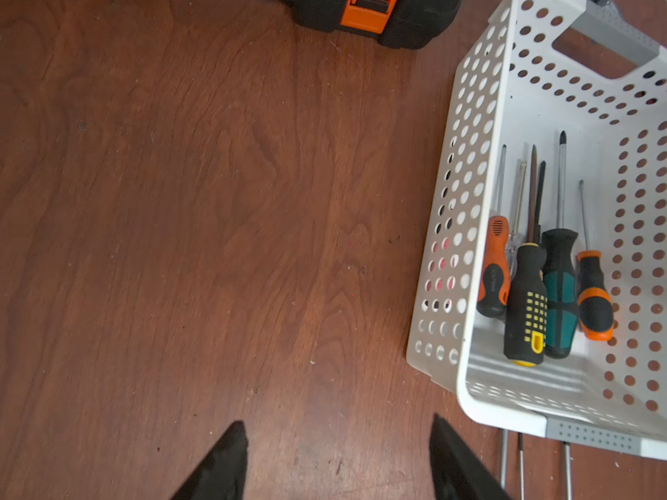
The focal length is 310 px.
<question>Who's closer to the camera, the bin near 464,187 or the spot at pixel 352,92?</question>
<answer>The bin near 464,187</answer>
<question>Who's closer to the camera, the counter near 147,212 or the spot at pixel 552,97?</question>
<answer>The counter near 147,212</answer>
<question>depth of the spot at pixel 325,478
[cm]</question>
<answer>22.4 cm</answer>
<question>Camera distance of the spot at pixel 428,283? [cm]</question>
<answer>24.2 cm</answer>
<question>What's the range from the camera to the spot at pixel 311,489? [cm]</question>
<answer>22.1 cm</answer>
<question>Say how far the counter near 147,212 is from the spot at pixel 428,283. [cm]</question>
<answer>21.4 cm</answer>
<question>Find the distance between the spot at pixel 311,489 and the bin near 464,187. [cm]</question>
<answer>23.4 cm</answer>
